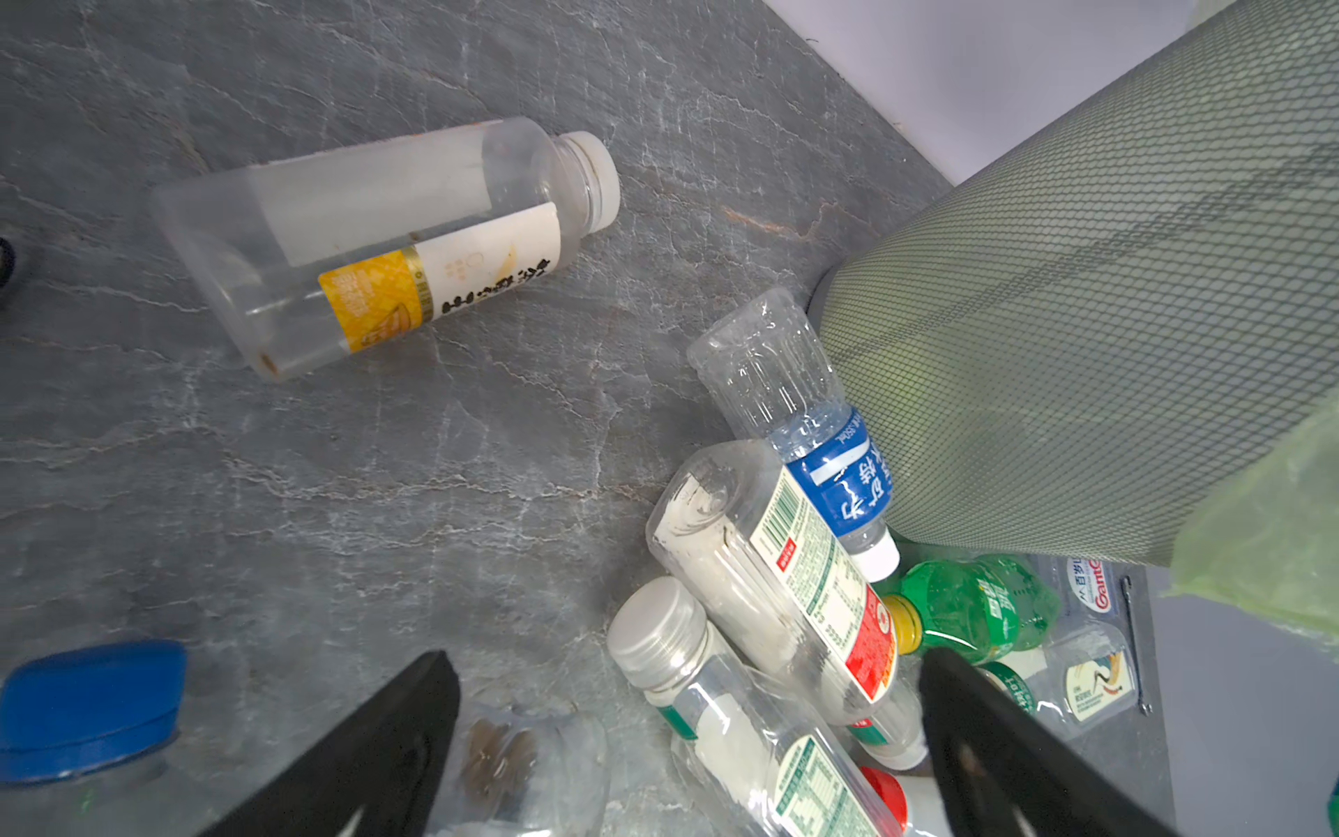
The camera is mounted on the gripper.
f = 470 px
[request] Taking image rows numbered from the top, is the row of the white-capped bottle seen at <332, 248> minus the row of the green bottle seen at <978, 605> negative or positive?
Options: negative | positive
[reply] negative
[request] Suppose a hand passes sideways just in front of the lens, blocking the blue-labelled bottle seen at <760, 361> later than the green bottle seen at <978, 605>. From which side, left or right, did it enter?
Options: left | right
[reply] right
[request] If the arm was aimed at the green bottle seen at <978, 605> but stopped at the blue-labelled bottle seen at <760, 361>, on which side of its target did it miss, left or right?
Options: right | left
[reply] left
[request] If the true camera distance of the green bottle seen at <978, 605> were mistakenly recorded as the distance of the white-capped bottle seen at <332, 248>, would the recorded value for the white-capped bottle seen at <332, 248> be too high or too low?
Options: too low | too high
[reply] too high
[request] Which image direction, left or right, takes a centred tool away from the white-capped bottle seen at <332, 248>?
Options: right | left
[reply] right
